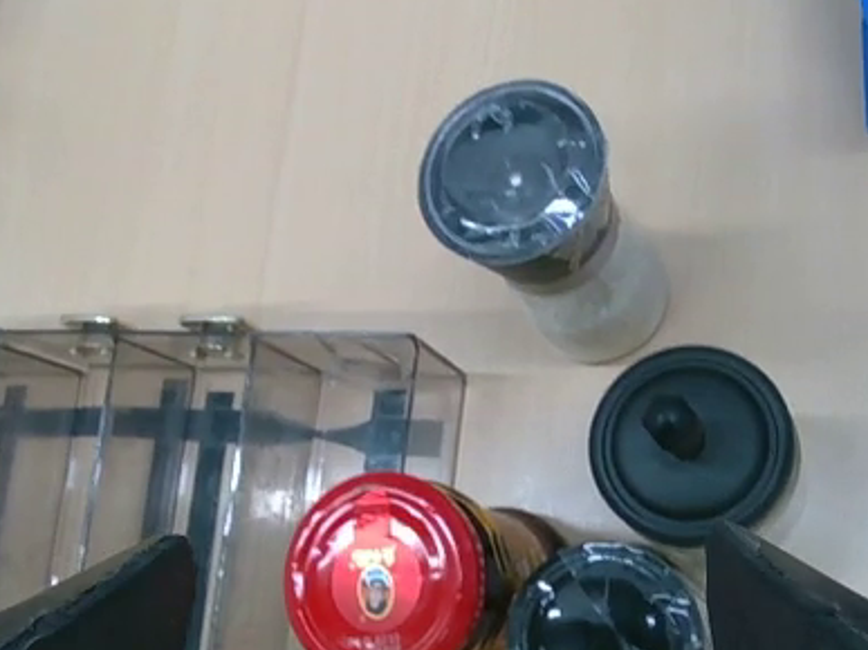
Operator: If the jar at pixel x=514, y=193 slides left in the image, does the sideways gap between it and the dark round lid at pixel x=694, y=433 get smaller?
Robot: no
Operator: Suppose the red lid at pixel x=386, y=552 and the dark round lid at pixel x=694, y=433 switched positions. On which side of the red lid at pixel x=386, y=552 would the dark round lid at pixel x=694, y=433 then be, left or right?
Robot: left
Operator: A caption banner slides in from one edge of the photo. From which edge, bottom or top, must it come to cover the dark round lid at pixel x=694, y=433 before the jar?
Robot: bottom
